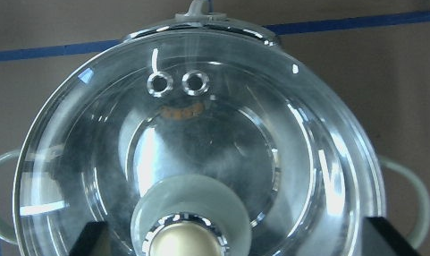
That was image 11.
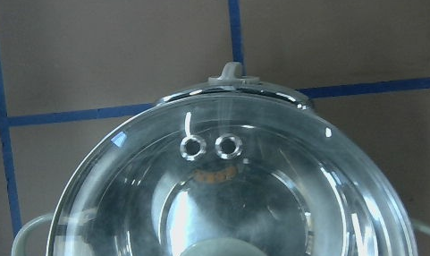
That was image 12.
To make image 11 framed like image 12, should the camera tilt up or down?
up
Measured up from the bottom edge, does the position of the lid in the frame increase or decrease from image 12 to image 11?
increase
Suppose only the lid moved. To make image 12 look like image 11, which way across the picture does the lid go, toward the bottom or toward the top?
toward the top
